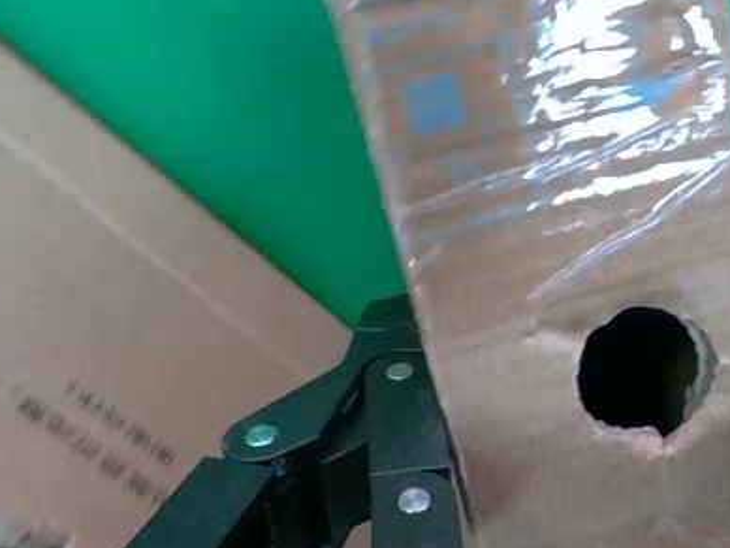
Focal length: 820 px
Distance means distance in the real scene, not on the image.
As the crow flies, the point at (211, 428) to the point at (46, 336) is five centimetres.
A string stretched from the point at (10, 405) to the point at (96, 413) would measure two centimetres.
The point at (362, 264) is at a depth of thirty-five centimetres.
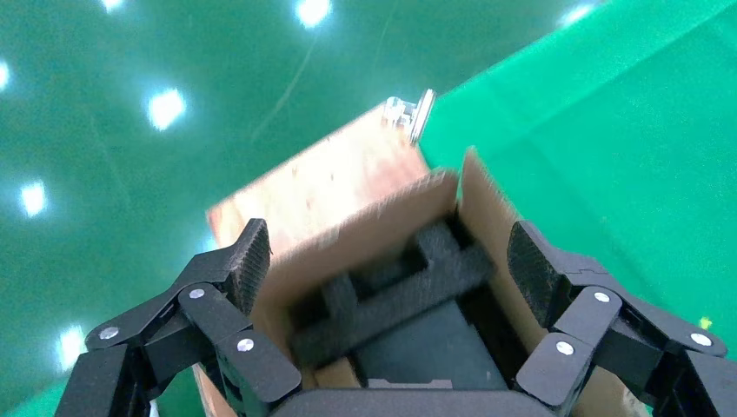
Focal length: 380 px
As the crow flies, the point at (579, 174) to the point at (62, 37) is seventy-seven centimetres.
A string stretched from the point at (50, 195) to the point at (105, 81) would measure eighteen centimetres.
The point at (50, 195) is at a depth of fifty-three centimetres.
